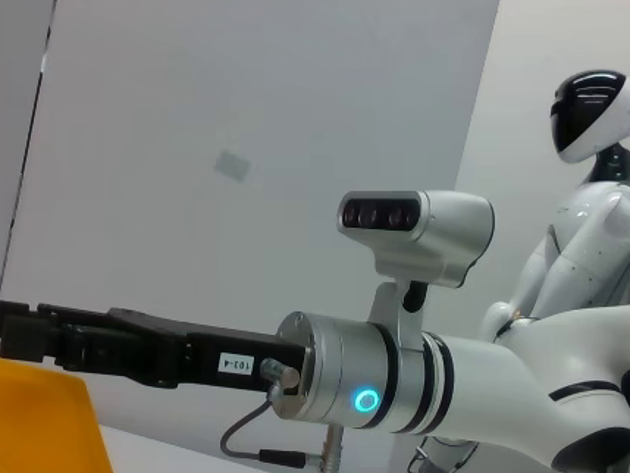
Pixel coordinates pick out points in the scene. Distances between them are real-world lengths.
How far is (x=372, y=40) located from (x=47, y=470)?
0.504m

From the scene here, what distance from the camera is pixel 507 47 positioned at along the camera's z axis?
8.327 ft

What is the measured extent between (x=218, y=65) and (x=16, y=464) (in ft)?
1.530

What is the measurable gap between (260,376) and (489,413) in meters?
0.150

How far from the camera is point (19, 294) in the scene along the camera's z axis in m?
0.863

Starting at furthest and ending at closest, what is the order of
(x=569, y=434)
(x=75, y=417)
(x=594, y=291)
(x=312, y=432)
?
(x=594, y=291) > (x=312, y=432) > (x=569, y=434) > (x=75, y=417)

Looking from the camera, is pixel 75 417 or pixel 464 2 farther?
pixel 464 2

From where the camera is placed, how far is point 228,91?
2.749ft

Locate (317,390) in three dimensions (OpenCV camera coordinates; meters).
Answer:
(0.002, 0.087, 0.505)

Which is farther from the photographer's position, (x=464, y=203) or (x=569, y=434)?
(x=569, y=434)

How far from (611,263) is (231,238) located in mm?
1243

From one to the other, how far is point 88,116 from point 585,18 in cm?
196.8

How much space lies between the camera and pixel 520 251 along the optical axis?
254.3 cm

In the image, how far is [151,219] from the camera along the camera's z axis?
0.849 meters

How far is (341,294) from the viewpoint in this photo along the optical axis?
0.834 meters

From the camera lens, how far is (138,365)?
48.5cm

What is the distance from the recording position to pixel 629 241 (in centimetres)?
186.7

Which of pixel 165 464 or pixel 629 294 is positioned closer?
pixel 165 464

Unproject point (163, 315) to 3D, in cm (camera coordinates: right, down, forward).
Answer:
(-14.5, 7.5, 85.0)

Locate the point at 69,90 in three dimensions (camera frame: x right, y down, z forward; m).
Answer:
(-0.234, -0.140, 0.852)

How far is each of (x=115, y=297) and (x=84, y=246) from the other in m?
0.058

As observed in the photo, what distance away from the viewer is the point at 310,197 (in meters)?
0.834

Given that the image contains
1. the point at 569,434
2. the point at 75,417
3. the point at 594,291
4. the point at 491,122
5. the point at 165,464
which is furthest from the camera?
the point at 491,122
